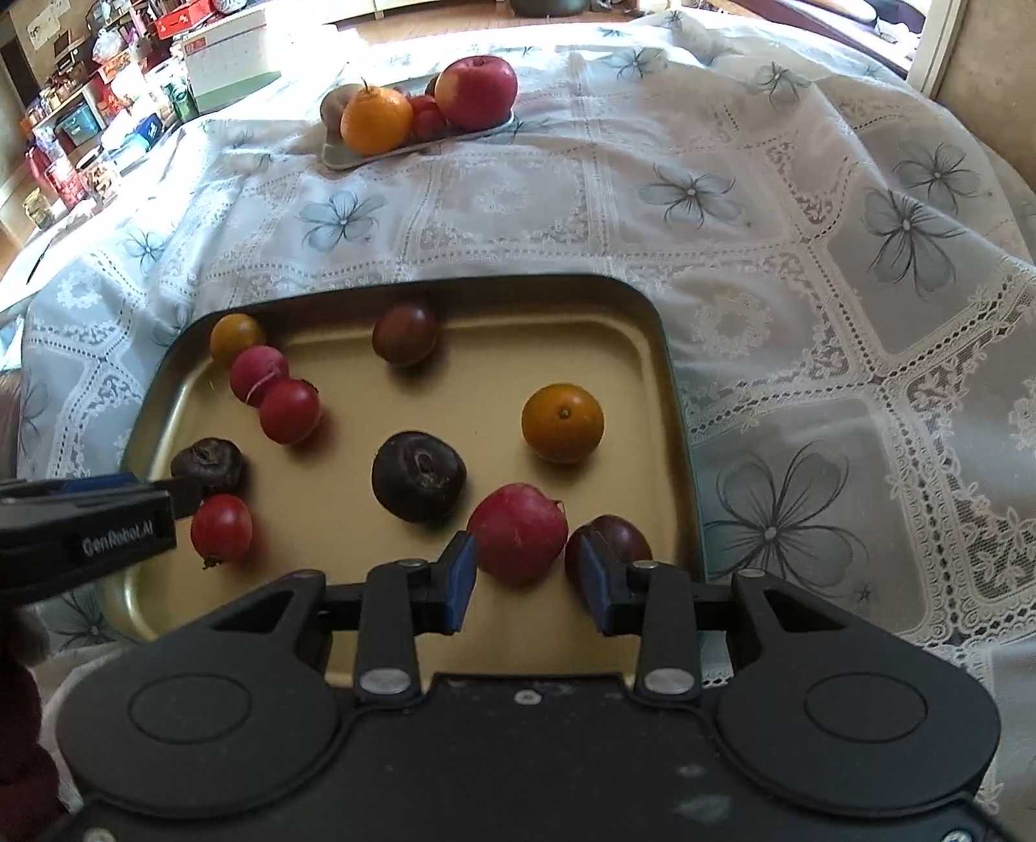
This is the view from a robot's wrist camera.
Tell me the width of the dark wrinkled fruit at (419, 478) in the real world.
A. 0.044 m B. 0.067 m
A. 0.044 m
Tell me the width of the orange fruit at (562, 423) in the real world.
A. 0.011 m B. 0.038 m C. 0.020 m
B. 0.038 m
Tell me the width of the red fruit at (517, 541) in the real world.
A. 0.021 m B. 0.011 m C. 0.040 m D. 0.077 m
C. 0.040 m
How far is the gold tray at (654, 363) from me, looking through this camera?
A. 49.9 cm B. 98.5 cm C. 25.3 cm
C. 25.3 cm
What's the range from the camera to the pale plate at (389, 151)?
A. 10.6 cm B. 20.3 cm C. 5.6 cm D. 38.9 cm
D. 38.9 cm
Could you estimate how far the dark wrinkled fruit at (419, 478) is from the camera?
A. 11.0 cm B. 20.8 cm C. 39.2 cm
B. 20.8 cm
